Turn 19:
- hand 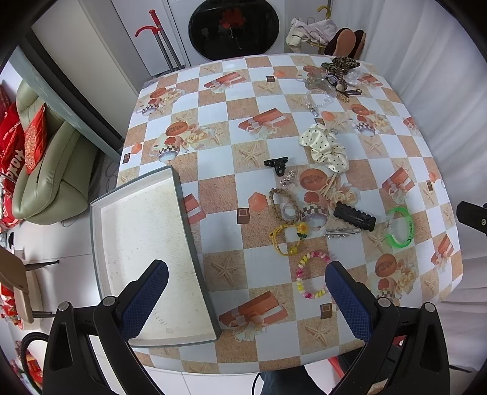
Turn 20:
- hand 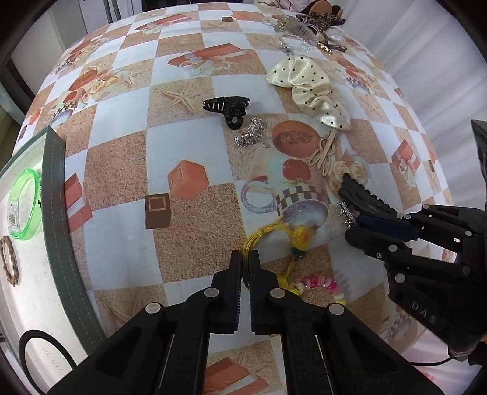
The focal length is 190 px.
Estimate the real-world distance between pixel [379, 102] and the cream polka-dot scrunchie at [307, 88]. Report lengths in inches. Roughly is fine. 8 inches.
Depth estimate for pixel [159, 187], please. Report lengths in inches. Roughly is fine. 5 inches.
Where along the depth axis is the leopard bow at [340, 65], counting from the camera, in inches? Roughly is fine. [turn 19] 14 inches.
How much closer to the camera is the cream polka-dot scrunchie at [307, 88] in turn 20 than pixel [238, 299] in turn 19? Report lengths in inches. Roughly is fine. 5 inches.
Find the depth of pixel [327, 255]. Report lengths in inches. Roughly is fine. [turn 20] 6 inches.
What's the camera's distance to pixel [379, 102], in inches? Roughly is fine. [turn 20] 9 inches.
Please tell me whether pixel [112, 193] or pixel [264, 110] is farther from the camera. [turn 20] Pixel [264, 110].
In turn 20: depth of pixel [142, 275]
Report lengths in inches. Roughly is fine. 5 inches.
